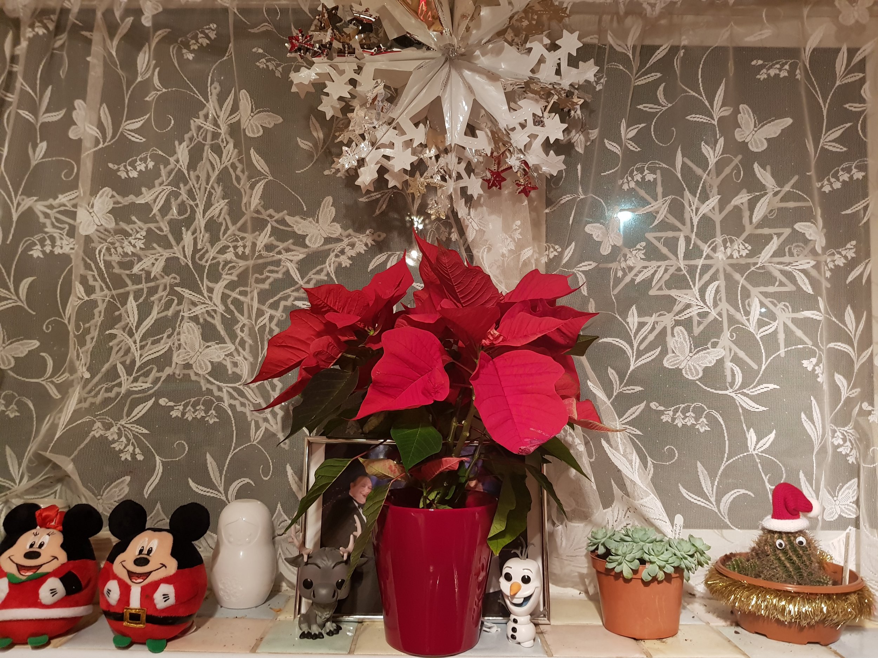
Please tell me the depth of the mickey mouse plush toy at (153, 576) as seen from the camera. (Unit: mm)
819 mm
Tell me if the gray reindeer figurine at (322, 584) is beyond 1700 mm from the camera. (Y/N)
N
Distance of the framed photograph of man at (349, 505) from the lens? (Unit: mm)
913 mm
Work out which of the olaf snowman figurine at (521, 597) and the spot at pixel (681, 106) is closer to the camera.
the olaf snowman figurine at (521, 597)
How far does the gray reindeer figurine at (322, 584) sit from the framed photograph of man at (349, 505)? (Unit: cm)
10.0 cm
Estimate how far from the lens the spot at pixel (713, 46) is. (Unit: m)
0.992 m
